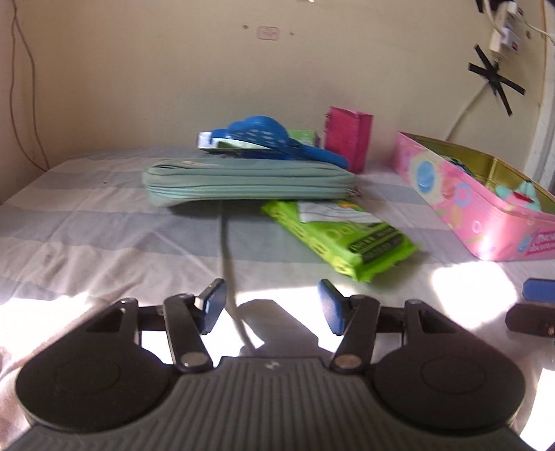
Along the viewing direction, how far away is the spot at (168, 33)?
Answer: 320 mm
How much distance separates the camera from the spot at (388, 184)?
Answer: 362 mm
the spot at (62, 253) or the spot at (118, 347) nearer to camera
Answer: the spot at (118, 347)
